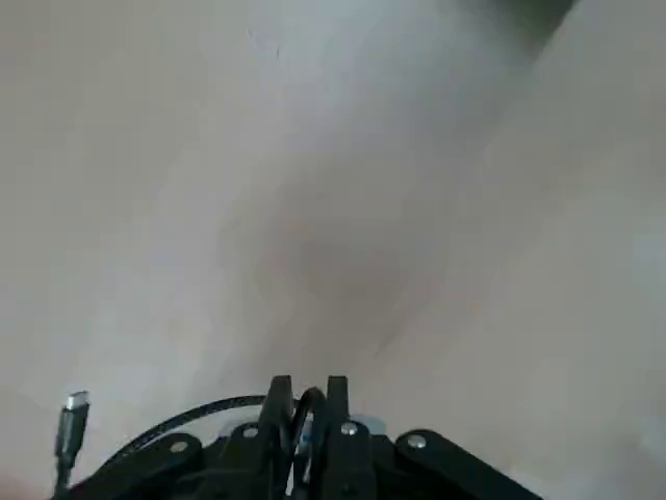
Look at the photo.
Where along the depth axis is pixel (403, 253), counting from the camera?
It's roughly 0.401 metres from the lens.

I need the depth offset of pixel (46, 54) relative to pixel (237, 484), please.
0.269 metres farther.

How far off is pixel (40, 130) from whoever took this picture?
Looks like 0.364 metres.

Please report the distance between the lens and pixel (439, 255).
Somewhere near 0.402 metres.

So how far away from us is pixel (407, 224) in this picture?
0.394 metres.

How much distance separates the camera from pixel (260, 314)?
0.414 metres.

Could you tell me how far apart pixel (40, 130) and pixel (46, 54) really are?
Close to 0.066 metres.

